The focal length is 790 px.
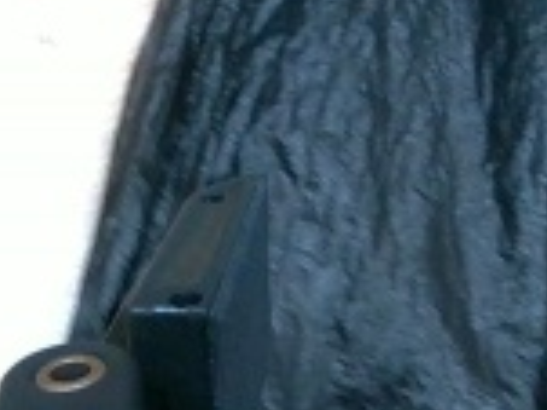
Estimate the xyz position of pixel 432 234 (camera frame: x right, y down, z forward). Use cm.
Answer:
(3.3, 0.6, 15.9)

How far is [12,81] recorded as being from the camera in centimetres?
17.6

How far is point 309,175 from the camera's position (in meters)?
0.16

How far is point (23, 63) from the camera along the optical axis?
178mm

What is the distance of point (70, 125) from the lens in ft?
0.56

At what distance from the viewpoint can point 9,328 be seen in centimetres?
15.1

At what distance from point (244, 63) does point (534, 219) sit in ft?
0.23

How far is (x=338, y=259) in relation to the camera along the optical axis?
157 mm

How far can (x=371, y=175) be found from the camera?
0.537ft

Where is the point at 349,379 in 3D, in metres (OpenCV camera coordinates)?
(0.015, 0.033, 0.149)

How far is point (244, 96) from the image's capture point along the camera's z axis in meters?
0.17

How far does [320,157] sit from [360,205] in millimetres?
13

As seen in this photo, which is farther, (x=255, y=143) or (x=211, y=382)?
(x=255, y=143)

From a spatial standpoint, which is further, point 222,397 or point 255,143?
point 255,143

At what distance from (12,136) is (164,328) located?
11.1 centimetres

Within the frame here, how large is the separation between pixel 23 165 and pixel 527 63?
0.364ft

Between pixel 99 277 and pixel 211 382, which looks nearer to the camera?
pixel 211 382

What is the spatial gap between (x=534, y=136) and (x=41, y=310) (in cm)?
10.8

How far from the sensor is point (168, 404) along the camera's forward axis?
2.91 inches

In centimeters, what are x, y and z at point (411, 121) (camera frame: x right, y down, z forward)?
(3.0, -1.8, 16.9)

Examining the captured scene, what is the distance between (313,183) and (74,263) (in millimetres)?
50
